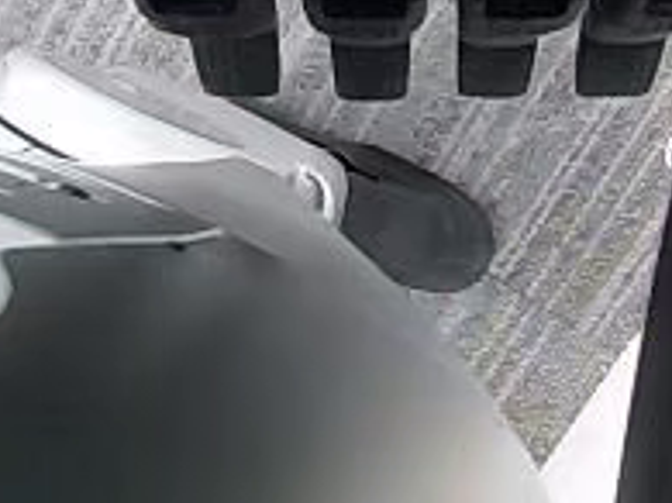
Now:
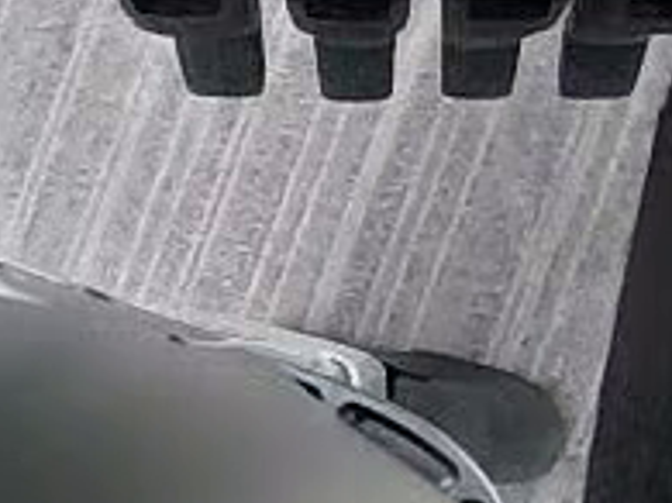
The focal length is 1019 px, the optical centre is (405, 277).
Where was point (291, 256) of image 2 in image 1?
hidden
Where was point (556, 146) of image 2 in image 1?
out of view
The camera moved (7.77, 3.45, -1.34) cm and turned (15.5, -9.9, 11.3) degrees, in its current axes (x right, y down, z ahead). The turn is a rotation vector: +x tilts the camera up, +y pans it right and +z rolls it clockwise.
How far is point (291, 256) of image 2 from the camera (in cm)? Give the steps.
In image 1: hidden, so can't triangulate
Depth by eye ≈ 65.2 cm
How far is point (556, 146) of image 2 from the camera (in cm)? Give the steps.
In image 1: out of view, so can't triangulate
Depth by eye ≈ 64.3 cm
